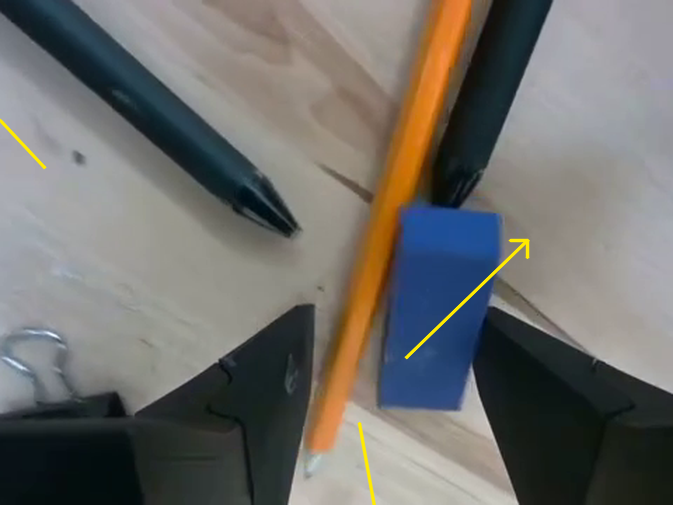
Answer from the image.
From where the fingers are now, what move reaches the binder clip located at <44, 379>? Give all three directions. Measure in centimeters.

left 8.7, down 1.2 and back 0.3

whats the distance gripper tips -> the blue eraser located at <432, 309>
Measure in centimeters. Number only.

1.8

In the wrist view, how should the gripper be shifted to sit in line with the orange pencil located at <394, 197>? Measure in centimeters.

left 0.3 and up 3.4

